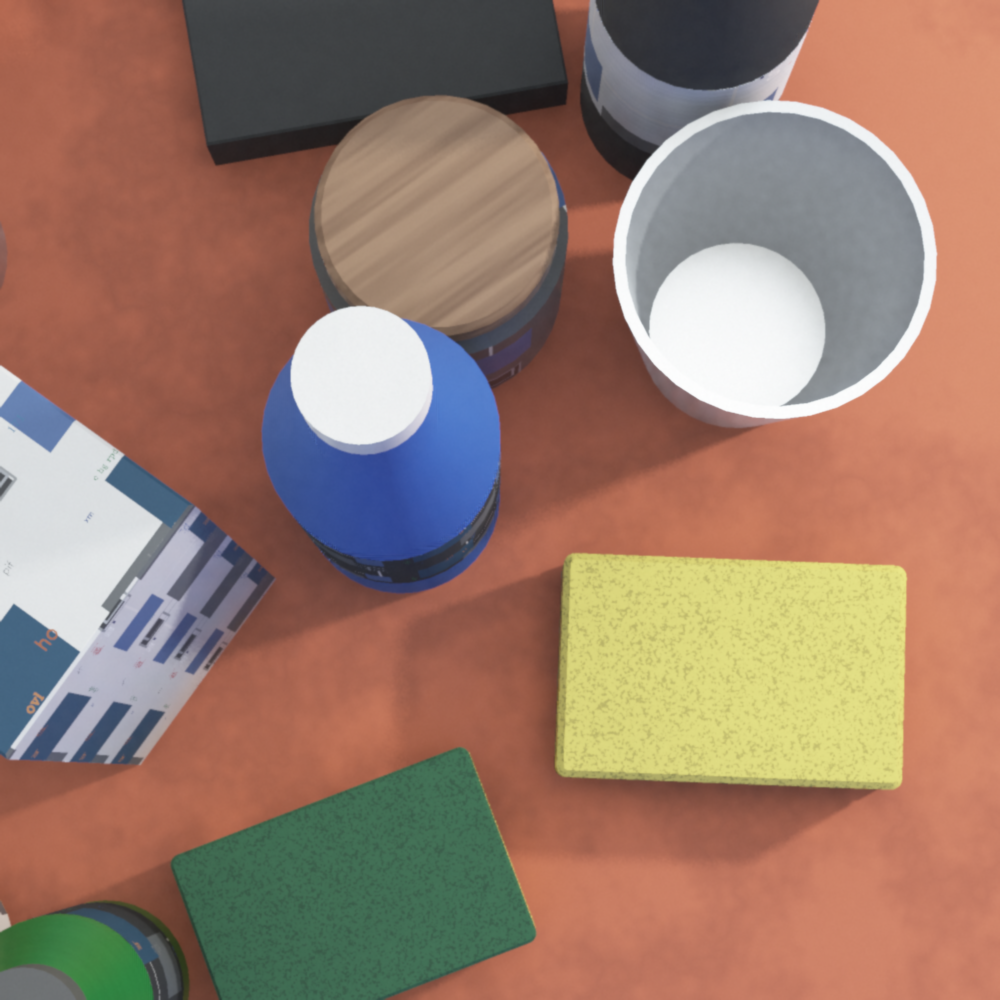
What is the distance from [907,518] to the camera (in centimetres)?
77.1

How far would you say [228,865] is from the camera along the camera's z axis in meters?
0.725

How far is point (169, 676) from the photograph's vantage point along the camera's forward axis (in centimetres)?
69.8

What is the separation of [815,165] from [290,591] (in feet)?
0.673

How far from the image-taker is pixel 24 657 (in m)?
0.557

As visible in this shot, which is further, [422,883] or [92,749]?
[422,883]

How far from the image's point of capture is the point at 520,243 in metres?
0.677

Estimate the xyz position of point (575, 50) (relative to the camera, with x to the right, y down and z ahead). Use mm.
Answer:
(24, -140, 787)

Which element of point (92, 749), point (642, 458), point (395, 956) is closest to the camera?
point (92, 749)

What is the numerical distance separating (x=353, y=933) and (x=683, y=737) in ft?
0.362

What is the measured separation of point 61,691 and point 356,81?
264mm

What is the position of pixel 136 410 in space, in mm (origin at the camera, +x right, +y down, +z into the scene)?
(-112, -27, 775)

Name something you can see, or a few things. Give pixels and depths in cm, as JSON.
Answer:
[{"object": "jar", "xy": [445, 228], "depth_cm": 67.7}, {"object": "sponge", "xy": [358, 890], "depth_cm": 72.4}]

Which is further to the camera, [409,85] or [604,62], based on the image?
[409,85]

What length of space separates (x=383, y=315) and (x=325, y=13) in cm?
24.4

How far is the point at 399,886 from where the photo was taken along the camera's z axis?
724mm

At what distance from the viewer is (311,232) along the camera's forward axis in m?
0.697

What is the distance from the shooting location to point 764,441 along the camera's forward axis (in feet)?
2.538
